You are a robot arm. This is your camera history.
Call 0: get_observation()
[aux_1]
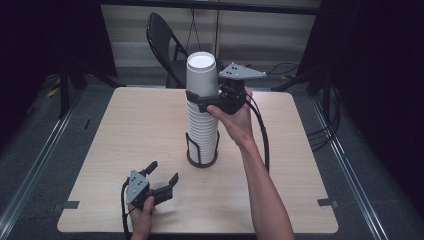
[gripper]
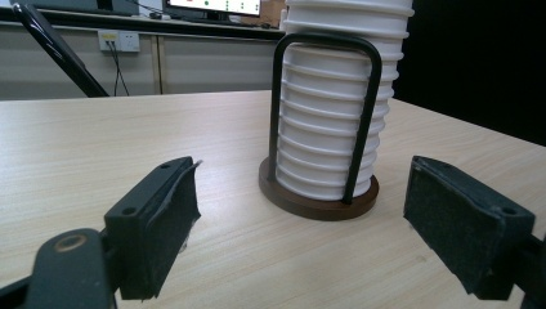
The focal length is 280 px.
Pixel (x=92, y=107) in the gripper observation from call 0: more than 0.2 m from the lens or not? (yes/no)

yes

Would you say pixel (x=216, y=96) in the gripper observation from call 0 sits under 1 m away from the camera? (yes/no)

yes

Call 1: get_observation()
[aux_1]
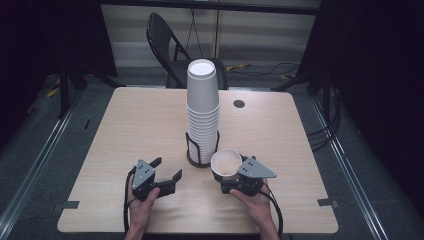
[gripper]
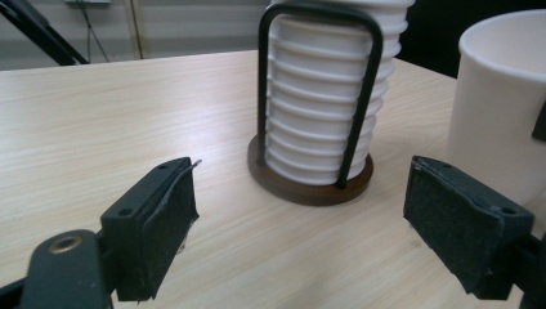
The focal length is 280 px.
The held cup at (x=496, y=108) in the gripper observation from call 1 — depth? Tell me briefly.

Roughly 0.147 m from the viewpoint.

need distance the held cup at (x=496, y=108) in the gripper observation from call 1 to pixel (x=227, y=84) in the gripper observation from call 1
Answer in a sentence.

They're about 0.315 m apart.

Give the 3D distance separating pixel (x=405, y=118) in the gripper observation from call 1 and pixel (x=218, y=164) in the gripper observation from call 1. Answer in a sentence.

It's about 0.241 m.

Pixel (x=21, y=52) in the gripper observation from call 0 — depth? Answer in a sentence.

It's 1.180 m away.

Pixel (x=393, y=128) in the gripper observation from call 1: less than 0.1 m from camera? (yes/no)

no

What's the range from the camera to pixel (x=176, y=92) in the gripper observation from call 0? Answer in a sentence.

The camera is 1.571 m from pixel (x=176, y=92) in the gripper observation from call 0.

